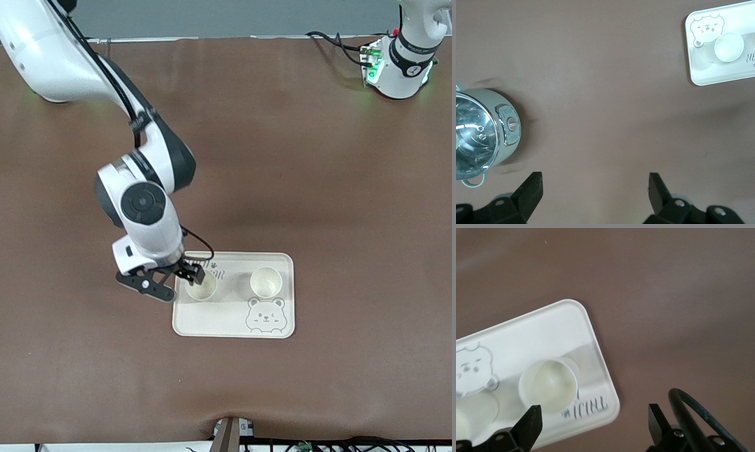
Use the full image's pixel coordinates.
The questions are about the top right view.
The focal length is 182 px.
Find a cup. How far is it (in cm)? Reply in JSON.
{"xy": [729, 46], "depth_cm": 48.7}
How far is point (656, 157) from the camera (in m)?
0.609
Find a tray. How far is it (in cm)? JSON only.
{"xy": [703, 75], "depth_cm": 56.5}
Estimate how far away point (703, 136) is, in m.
0.596
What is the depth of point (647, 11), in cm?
54.5
